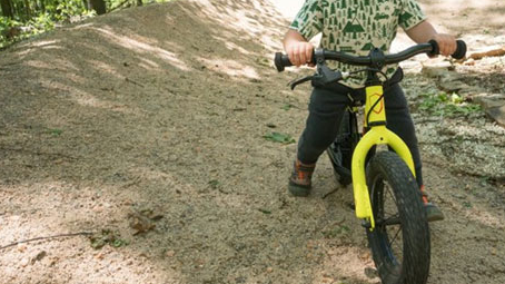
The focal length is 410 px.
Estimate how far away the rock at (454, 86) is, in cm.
513.5
